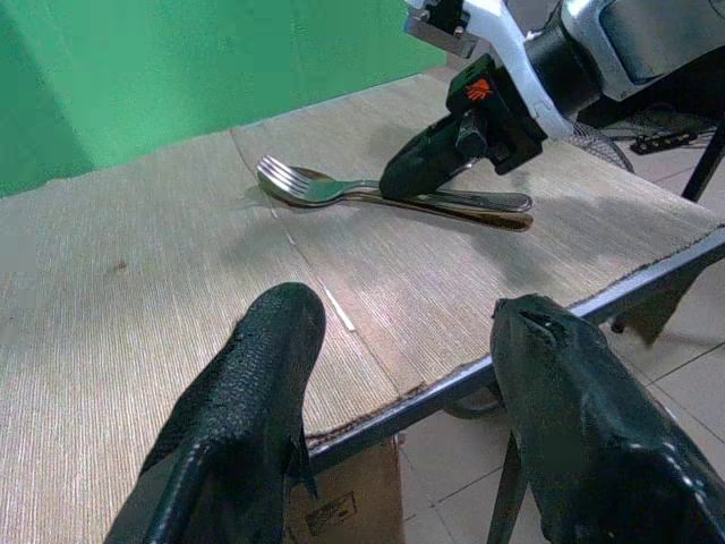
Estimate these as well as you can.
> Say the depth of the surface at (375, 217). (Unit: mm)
305 millimeters.
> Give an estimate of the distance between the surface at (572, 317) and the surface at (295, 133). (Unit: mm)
368 millimeters.
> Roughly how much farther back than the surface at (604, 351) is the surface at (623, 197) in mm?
225 millimeters.
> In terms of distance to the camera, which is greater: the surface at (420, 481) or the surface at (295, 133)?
The surface at (420, 481).
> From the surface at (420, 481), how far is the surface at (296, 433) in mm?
810 millimeters.
